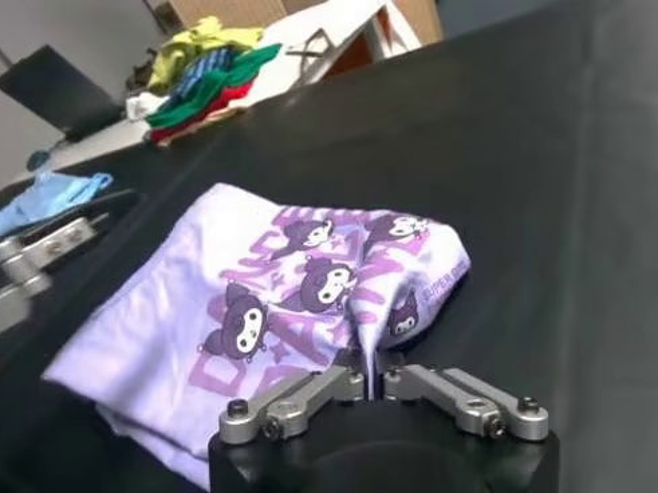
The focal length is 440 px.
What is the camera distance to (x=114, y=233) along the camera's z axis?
0.637 metres

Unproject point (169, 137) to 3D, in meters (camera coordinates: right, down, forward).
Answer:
(-0.309, -0.212, 0.872)

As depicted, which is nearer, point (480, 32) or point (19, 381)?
point (19, 381)

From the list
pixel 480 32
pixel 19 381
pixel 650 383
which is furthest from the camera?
pixel 480 32

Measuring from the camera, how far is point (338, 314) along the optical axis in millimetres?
254

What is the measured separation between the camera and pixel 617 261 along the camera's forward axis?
216 millimetres

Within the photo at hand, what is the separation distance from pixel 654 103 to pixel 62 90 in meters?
1.480

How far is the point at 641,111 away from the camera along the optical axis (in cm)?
28.8

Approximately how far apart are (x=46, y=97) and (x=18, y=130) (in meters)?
2.301

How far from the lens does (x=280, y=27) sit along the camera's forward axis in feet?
3.914

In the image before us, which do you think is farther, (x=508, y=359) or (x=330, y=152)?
(x=330, y=152)

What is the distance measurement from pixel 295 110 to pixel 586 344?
53.0 cm

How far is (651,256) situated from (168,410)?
0.270 m

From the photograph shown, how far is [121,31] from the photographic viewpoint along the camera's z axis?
3.609m

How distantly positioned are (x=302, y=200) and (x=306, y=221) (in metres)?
0.124

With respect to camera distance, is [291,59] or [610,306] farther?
[291,59]

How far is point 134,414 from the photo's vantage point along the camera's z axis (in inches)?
10.09

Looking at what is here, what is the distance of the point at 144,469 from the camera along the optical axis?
0.905 feet

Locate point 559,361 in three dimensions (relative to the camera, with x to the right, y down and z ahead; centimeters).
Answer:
(10.5, 5.2, 19.5)

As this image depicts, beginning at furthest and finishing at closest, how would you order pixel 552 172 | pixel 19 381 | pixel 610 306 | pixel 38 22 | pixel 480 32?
pixel 38 22, pixel 480 32, pixel 19 381, pixel 552 172, pixel 610 306

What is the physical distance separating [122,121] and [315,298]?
1340mm

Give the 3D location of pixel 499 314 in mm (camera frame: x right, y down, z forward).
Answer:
(91, 36, 231)

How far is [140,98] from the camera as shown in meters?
1.205
